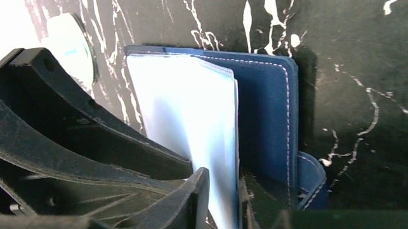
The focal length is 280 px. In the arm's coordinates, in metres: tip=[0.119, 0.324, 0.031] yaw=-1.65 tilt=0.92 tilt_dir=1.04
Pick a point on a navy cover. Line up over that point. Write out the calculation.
Navy cover: pixel (271, 112)
Where the gripper would land: (227, 169)
Offset right in the image ≈ 0.018 m
Offset up in the image ≈ 0.038 m
Image right, in the arm's axes = (cos(yaw), sin(yaw)) = (cos(-1.65), sin(-1.65)) = (-0.079, -0.997)
Image up, in the arm's axes = (-sin(yaw), cos(yaw)) = (0.997, -0.079)
Move = offset right * image right + offset up * image up = 0.018 * (-0.079, -0.997) + 0.038 * (0.997, -0.079) = (0.036, -0.021) m
Target = tip + move = (0.119, 0.324) + (0.036, -0.021) = (0.155, 0.303) m
Length of the move = sqrt(0.036^2 + (-0.021)^2) = 0.042 m
Lined up to begin with (within 0.02 m)? 0.042 >= 0.02, so no
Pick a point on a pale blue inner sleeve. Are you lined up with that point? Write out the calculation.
Pale blue inner sleeve: pixel (188, 106)
Where the gripper would land: (227, 169)
Offset right in the image ≈ -0.045 m
Offset up in the image ≈ 0.023 m
Image right, in the arm's axes = (cos(yaw), sin(yaw)) = (cos(-1.65), sin(-1.65)) = (-0.079, -0.997)
Image up, in the arm's axes = (-sin(yaw), cos(yaw)) = (0.997, -0.079)
Move = offset right * image right + offset up * image up = -0.045 * (-0.079, -0.997) + 0.023 * (0.997, -0.079) = (0.026, 0.043) m
Target = tip + move = (0.119, 0.324) + (0.026, 0.043) = (0.145, 0.367) m
Length of the move = sqrt(0.026^2 + 0.043^2) = 0.050 m
Lined up (within 0.02 m)? 0.050 >= 0.02, so no
